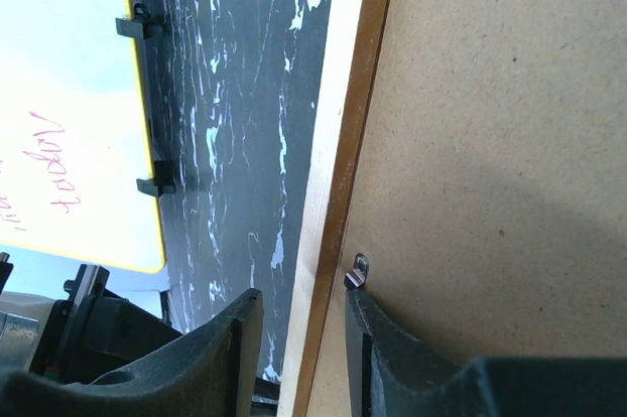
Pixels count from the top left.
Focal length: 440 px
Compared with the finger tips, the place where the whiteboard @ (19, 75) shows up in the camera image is higher.
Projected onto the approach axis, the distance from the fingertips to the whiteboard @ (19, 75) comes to 31.6 cm.
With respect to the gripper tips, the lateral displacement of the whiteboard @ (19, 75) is 28.2 cm left.
